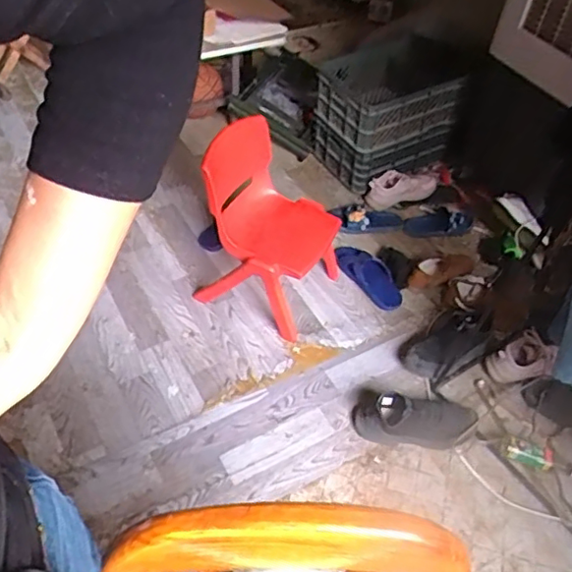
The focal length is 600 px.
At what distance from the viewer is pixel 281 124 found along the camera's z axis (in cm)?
226.0

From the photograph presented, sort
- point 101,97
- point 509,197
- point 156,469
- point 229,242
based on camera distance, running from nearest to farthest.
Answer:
point 101,97 < point 156,469 < point 229,242 < point 509,197

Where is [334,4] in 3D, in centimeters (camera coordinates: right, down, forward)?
(21.0, -121.3, 259.7)

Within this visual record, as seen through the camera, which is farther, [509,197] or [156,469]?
[509,197]

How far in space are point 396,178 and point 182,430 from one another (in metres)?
1.103

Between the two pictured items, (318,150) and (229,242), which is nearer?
(229,242)

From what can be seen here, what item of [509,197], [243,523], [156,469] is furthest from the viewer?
[509,197]

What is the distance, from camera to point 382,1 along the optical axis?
2.260m

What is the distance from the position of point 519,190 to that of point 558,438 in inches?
34.47

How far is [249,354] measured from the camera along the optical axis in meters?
1.655

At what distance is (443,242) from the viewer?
6.300 feet

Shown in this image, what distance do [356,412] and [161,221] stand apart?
36.58 inches

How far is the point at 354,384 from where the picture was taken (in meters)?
1.613

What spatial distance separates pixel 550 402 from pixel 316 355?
64.2 centimetres

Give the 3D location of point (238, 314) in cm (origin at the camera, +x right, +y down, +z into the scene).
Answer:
(-13.7, 8.4, 173.8)

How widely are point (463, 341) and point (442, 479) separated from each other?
382 mm

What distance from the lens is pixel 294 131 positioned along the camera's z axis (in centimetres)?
223.7

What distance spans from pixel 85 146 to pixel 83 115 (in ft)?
0.056

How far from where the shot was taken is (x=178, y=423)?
1518mm

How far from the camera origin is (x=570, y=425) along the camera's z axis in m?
1.555

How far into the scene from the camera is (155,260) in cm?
186.0

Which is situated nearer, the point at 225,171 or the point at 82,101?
the point at 82,101

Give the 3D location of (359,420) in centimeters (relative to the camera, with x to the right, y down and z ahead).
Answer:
(18.5, 33.8, 152.1)
